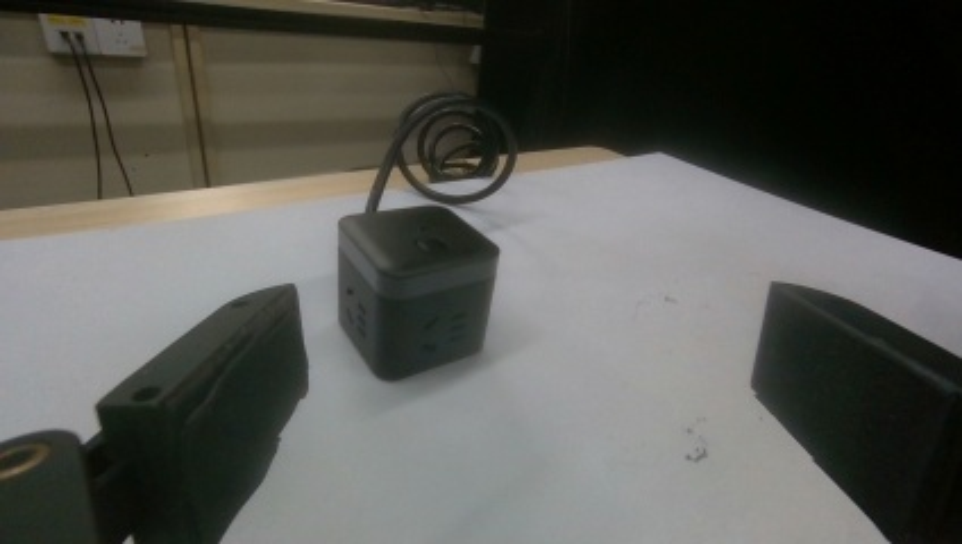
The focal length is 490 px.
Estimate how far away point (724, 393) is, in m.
0.248
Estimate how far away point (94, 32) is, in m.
1.033
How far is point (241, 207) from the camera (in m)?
0.395
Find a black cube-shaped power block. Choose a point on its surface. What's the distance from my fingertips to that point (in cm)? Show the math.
Where the fingertips would meet: at (523, 304), depth ≈ 11.4 cm
Black cube-shaped power block: at (416, 259), depth ≈ 20.6 cm
Forward = object depth - fingertip depth = 20.6 - 11.4 = 9.2 cm
Right of the fingertips ≈ -3.7 cm
Down from the fingertips ≈ -1.3 cm
Straight-line distance = sqrt(forward^2 + right^2 + down^2) = sqrt(9.2^2 + (-3.7)^2 + (-1.3)^2) = 10.0 cm
